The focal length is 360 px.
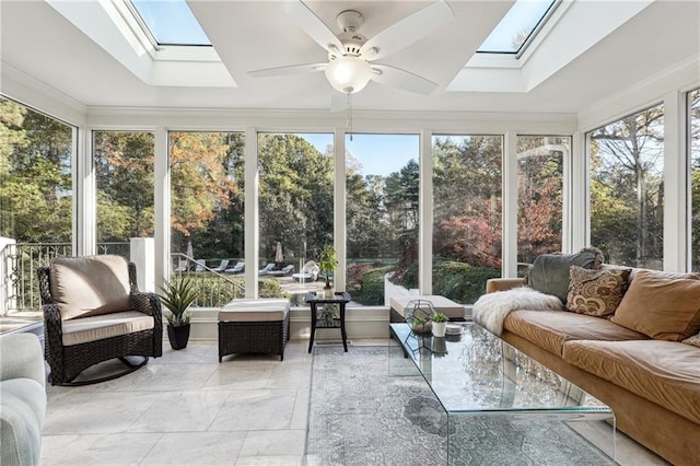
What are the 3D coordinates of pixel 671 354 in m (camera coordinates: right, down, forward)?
(1.82, 0.69, 2.03)

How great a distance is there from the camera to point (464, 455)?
192 centimetres

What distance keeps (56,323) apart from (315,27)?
2.88m

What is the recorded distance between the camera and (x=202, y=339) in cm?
411

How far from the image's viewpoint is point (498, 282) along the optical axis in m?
3.86

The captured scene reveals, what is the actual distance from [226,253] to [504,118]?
369 cm

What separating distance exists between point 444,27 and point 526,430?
2.66 m

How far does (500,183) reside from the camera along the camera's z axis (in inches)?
174

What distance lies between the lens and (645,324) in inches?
98.5

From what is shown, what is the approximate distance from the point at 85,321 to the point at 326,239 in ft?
8.00

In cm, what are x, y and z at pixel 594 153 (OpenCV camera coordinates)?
(284, -92, 416)

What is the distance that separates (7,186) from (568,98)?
547 cm

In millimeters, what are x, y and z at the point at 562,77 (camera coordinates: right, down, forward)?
(1912, -1401, 3221)

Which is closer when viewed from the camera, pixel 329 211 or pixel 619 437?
pixel 619 437

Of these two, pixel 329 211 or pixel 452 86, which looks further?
pixel 329 211

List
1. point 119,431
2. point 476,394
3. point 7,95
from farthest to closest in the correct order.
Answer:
1. point 7,95
2. point 119,431
3. point 476,394

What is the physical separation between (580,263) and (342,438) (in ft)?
9.09

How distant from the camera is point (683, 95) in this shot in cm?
307

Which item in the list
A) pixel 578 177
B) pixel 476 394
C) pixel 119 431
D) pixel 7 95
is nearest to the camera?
pixel 476 394

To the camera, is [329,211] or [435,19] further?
[329,211]

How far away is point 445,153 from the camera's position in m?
4.38

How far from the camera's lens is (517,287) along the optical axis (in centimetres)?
382

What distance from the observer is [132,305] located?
11.2 ft
